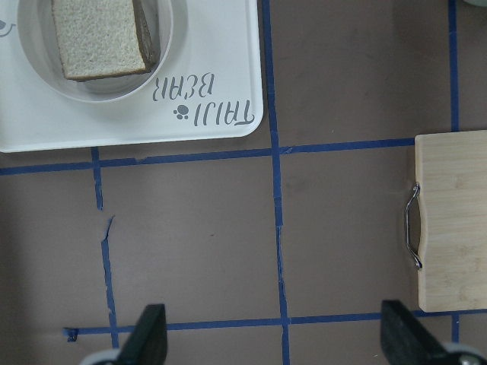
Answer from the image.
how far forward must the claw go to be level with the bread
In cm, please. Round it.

29 cm

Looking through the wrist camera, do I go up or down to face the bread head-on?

Up

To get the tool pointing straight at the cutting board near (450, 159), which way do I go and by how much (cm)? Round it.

25 cm to the right, 5 cm up

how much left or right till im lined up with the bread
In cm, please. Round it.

18 cm to the left

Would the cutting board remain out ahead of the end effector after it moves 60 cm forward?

No

